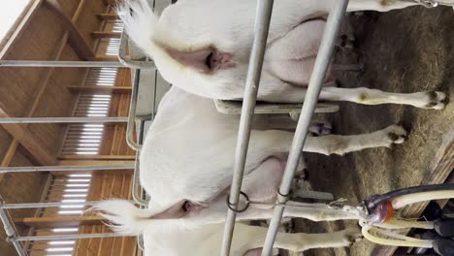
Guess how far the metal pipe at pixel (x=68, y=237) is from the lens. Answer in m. I'd estimate 4.169 m.
